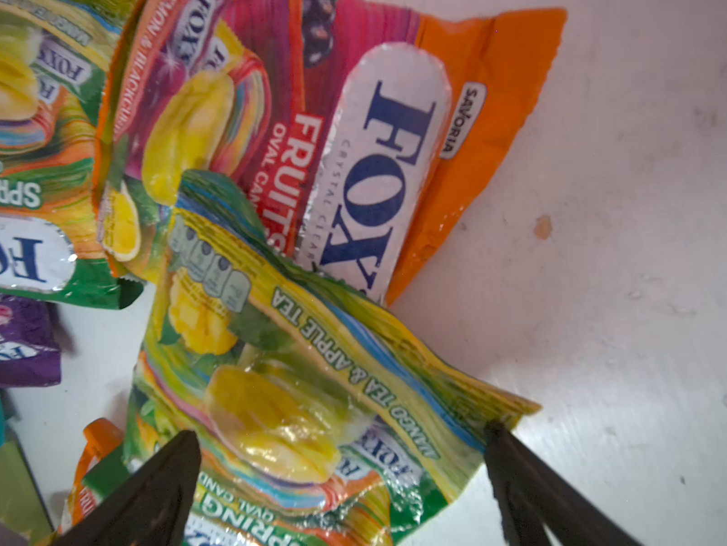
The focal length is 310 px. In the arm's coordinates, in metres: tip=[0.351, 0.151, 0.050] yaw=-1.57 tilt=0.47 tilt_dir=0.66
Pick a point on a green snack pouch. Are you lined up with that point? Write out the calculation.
Green snack pouch: pixel (338, 423)
Spot straight below the gripper: (341, 447)
Offset right in the image ≈ -0.001 m
Offset up in the image ≈ 0.008 m
Image right, in the arm's axes = (cos(yaw), sin(yaw)) = (cos(-1.57), sin(-1.57)) = (0.001, -1.000)
Image up, in the arm's axes = (-sin(yaw), cos(yaw)) = (1.000, 0.001)
Move = offset right × image right + offset up × image up = -0.001 × (0.001, -1.000) + 0.008 × (1.000, 0.001) = (0.008, 0.001) m
Goal = tip + move = (0.351, 0.151) + (0.008, 0.001) = (0.359, 0.152) m
Length of the move = √(0.008² + 0.001²) = 0.008 m
Lined up (within 0.02 m)? 0.008 < 0.02, so yes
